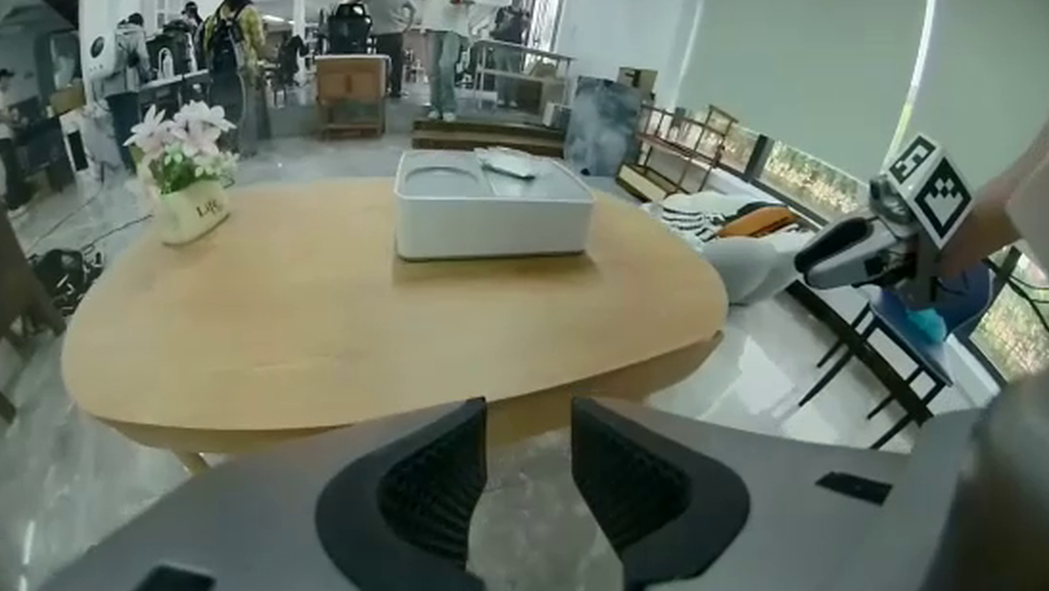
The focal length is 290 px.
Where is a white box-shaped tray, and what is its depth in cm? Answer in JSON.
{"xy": [491, 210], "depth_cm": 33.4}
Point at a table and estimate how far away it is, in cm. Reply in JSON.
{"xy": [300, 317], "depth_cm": 24.0}
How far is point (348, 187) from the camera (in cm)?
49.3
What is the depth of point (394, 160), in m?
2.047
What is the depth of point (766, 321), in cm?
114.9
